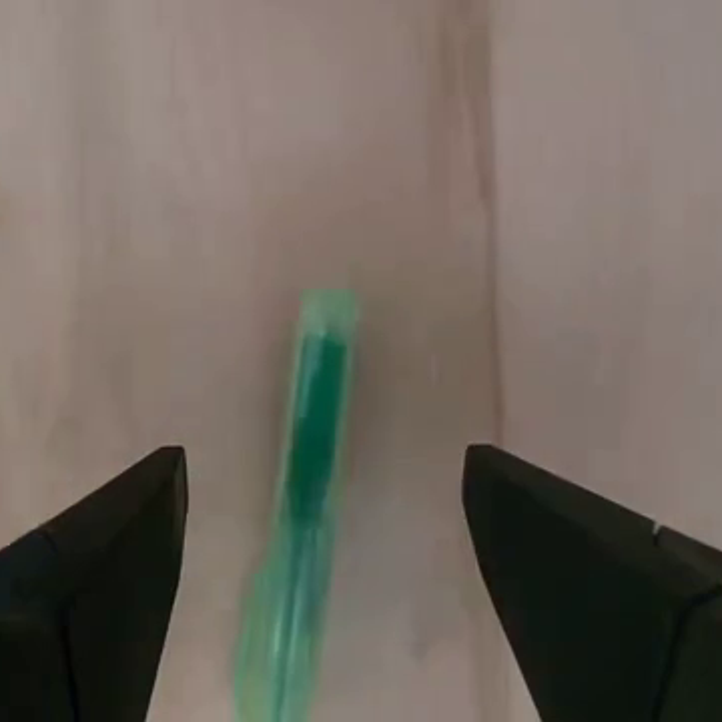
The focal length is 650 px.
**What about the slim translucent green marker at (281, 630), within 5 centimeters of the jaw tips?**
yes

